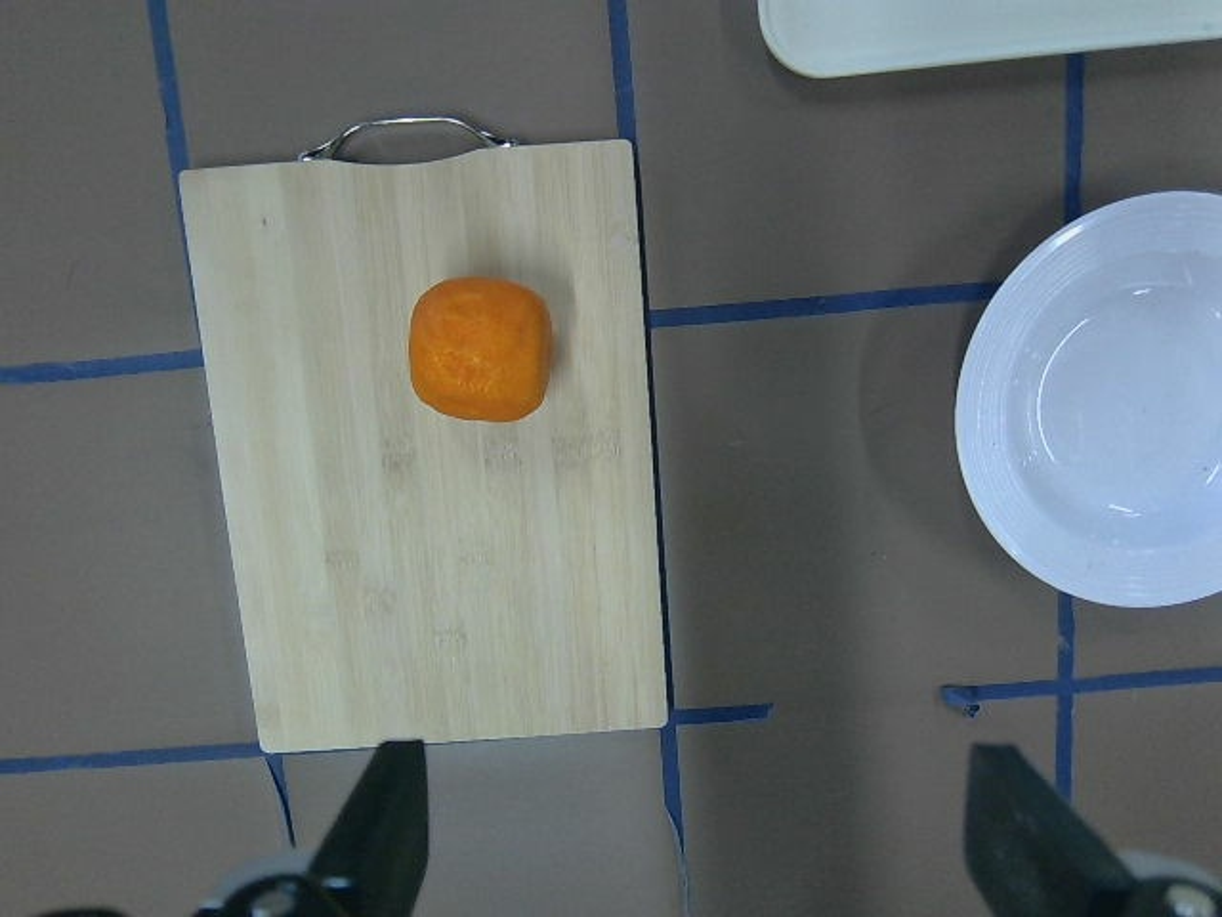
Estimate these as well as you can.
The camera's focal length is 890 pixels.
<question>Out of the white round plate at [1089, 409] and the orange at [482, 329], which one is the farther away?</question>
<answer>The white round plate is further.</answer>
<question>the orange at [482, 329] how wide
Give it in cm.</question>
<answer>The orange at [482, 329]: about 7 centimeters.</answer>
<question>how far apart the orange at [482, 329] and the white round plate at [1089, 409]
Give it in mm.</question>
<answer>341 millimeters</answer>
